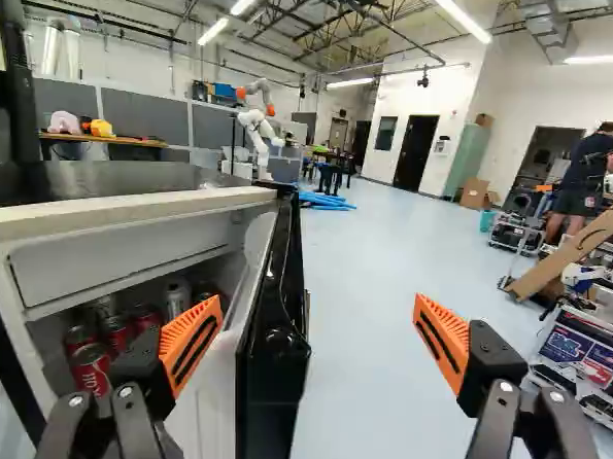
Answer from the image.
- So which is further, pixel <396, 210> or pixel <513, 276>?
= pixel <396, 210>
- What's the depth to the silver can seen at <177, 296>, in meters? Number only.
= 0.55
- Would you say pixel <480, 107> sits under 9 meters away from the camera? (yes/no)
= yes
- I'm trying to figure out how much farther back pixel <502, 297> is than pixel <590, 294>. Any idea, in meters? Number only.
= 0.81
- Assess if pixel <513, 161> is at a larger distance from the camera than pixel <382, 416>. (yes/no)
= yes
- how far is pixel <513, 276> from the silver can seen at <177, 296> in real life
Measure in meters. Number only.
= 2.88
